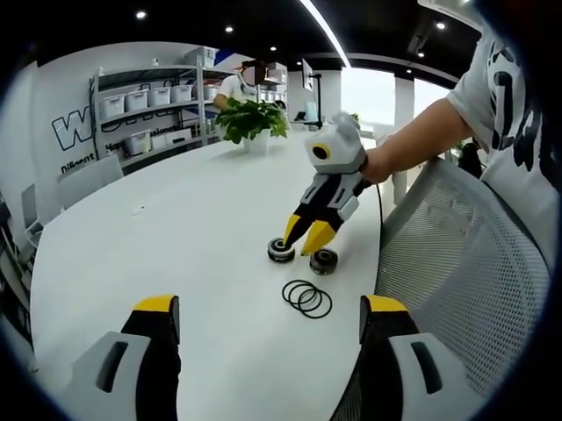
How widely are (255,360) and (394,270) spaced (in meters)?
0.255

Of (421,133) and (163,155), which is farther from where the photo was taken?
(163,155)

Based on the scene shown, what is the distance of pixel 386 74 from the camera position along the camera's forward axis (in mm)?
3394

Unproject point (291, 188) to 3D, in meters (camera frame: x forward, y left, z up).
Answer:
(0.522, -0.040, 0.072)

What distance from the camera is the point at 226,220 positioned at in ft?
1.271

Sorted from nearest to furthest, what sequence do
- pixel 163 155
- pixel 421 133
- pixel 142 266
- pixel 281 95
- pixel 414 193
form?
1. pixel 421 133
2. pixel 142 266
3. pixel 414 193
4. pixel 163 155
5. pixel 281 95

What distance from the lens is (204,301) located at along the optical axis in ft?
0.718

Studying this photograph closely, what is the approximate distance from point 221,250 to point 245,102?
847 mm

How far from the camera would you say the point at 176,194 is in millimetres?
531

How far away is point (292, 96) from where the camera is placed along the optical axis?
4483 millimetres

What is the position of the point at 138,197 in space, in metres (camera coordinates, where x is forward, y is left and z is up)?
(0.533, 0.503, 0.057)

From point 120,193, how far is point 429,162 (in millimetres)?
1026

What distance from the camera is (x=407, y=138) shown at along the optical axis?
243mm

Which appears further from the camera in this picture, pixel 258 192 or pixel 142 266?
pixel 258 192

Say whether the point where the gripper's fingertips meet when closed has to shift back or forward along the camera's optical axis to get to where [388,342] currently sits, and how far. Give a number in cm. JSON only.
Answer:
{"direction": "back", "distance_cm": 6.3}

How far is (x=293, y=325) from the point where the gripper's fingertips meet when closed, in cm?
10.6

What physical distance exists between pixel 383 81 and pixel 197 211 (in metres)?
5.726

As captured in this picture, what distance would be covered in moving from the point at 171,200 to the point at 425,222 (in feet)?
2.050

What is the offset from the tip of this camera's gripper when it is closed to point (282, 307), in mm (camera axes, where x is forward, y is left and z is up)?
(98, -2, -60)

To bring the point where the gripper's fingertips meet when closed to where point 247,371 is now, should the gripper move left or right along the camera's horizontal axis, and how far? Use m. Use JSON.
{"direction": "left", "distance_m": 0.036}

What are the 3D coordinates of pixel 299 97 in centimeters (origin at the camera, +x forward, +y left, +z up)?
(444.0, -58.9, 322.9)

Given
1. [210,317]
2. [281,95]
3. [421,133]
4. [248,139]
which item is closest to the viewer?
[210,317]

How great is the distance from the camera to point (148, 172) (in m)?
0.809

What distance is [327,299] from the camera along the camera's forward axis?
21.9 centimetres

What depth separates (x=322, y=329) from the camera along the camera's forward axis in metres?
0.183

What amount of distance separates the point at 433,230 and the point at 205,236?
409 millimetres

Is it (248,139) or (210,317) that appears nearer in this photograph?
(210,317)
